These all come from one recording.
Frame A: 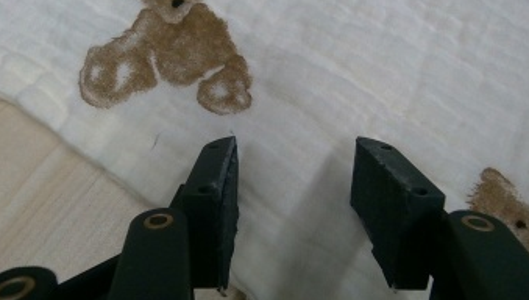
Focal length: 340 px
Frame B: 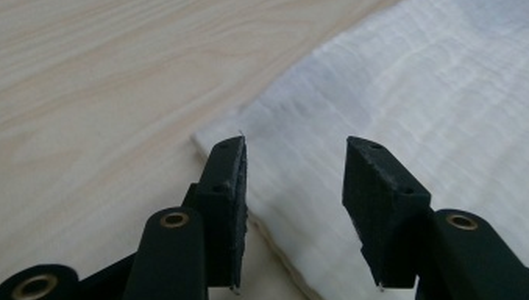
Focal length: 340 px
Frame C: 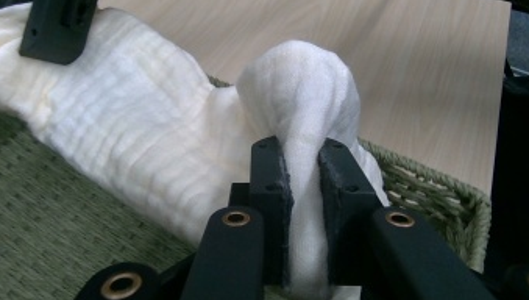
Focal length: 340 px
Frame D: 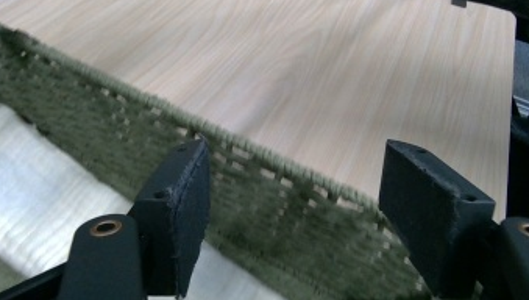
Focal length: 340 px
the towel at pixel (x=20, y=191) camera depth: 255 millimeters
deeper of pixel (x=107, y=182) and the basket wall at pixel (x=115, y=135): pixel (x=107, y=182)
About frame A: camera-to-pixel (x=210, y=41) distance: 135 millimeters
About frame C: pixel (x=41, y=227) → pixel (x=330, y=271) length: 269 millimeters
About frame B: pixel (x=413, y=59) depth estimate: 188 millimeters
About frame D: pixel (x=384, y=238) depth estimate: 171 millimeters
